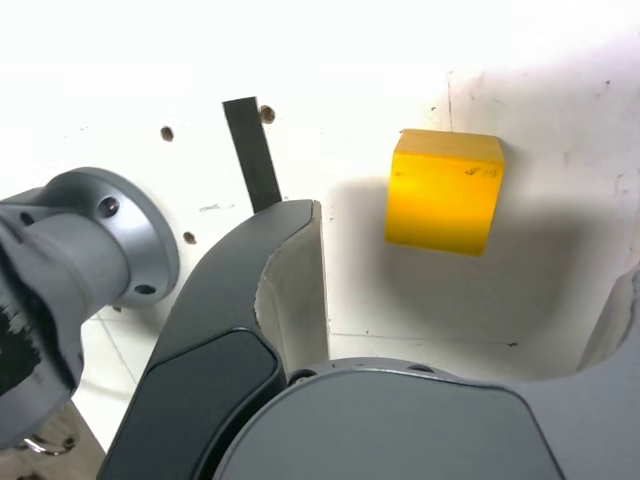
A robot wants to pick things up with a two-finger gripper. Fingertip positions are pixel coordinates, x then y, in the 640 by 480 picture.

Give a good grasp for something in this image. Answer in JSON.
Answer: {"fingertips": [[372, 172], [514, 187]]}

